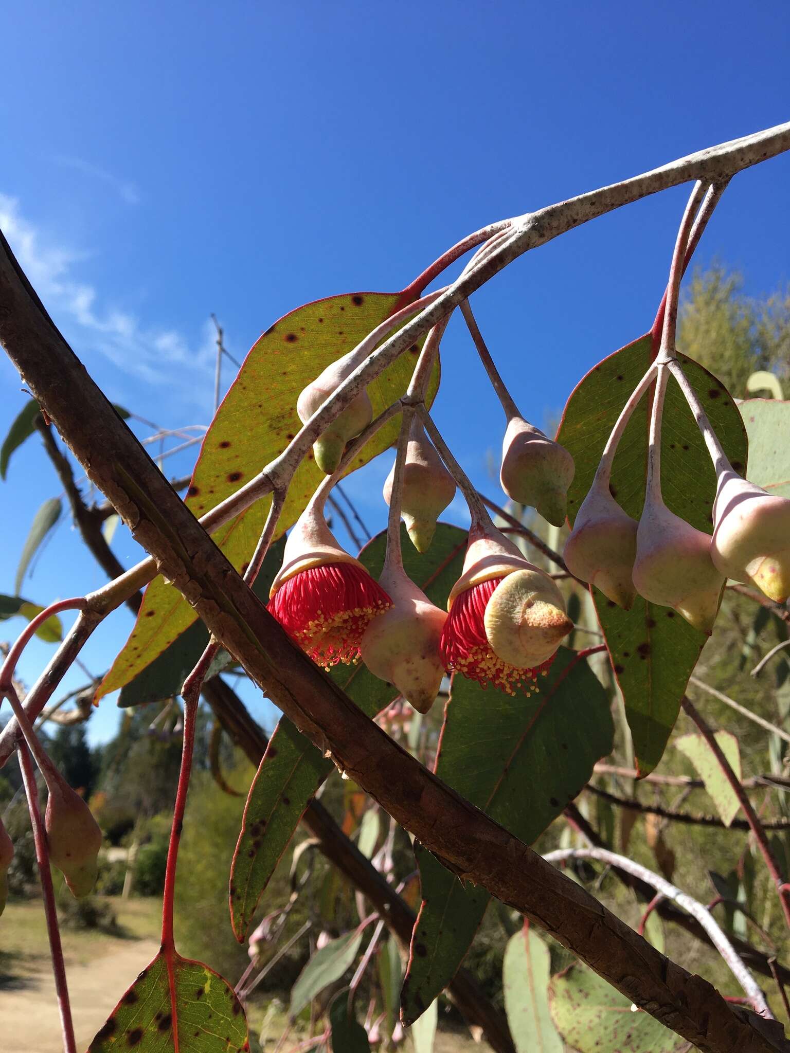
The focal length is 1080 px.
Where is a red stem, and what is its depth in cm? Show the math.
Pixel: (178, 825)
Edge pixels: (168, 971), (191, 699)
Apparent span = sqrt((191 - 168)^2 + (971 - 699)^2) = 273 px
Actual span ≈ 4.9 cm
Distance = focal length * actual span / apparent span = 1080 * 4.9 / 273 = 19.4 cm
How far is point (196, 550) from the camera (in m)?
0.156
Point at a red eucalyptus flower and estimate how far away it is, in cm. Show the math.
Pixel: (323, 592)
Edge pixels: (304, 510), (342, 661)
Apparent span = sqrt((342 - 304)^2 + (661 - 510)^2) = 156 px
Actual span ≈ 2.8 cm
Distance = focal length * actual span / apparent span = 1080 * 2.8 / 156 = 19.4 cm
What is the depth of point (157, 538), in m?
0.154
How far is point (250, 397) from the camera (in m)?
0.248
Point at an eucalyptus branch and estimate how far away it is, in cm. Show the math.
Pixel: (681, 902)
Edge pixels: (560, 849), (771, 1013)
Apparent span = sqrt((771 - 560)^2 + (1013 - 849)^2) = 267 px
Actual span ≈ 7.4 cm
Distance = focal length * actual span / apparent span = 1080 * 7.4 / 267 = 29.9 cm
